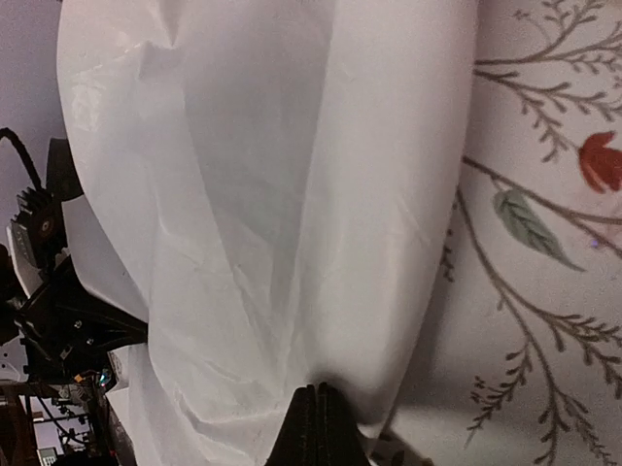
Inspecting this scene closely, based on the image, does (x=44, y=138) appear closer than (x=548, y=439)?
No

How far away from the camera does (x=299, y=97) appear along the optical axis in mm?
94

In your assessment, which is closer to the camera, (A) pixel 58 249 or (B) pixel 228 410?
(B) pixel 228 410

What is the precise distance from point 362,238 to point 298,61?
0.056 m

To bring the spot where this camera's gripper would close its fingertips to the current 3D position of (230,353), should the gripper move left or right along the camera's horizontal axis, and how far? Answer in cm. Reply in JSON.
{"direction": "left", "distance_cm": 3.7}

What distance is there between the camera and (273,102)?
0.332 feet

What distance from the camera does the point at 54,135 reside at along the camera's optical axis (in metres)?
0.467

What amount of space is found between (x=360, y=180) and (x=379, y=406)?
0.061 m

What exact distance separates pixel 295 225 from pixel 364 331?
0.125 feet

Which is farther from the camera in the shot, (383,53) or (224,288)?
(224,288)

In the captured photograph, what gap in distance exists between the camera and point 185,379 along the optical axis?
0.523 feet

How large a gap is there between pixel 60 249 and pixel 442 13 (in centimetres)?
26.6

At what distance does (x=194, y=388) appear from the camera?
153mm

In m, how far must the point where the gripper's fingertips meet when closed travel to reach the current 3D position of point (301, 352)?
0.016

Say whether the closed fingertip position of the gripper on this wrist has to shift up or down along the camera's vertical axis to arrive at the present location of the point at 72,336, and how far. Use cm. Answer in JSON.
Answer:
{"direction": "down", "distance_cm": 3.2}

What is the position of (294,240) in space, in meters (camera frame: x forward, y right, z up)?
(0.101, -0.005, -0.003)

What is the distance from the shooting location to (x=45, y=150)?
0.465 meters

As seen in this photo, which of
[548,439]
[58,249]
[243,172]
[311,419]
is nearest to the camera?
[548,439]

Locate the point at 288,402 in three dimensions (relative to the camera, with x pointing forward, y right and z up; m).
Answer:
(0.114, -0.009, -0.065)

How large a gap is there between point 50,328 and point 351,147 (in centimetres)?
25.0

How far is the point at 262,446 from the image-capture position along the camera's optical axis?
0.122 metres

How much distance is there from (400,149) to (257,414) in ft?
0.392

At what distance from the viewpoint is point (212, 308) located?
13.9 centimetres

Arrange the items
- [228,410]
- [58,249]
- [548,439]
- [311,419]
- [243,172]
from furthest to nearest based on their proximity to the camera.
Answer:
[58,249] > [228,410] > [243,172] > [311,419] > [548,439]

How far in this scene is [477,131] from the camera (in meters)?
0.063

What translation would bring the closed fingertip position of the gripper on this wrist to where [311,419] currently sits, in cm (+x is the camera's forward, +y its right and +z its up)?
(-2.0, -0.2, 0.5)

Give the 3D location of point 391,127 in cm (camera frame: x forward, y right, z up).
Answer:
(7.2, 1.8, 2.4)
